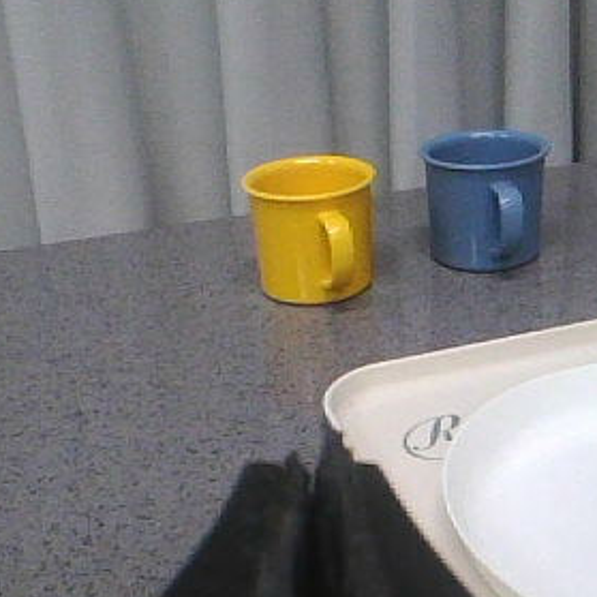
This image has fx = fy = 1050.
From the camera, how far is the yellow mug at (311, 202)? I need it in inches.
Roughly 22.7 inches from the viewpoint.
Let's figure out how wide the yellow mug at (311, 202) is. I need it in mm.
It's about 68 millimetres across.
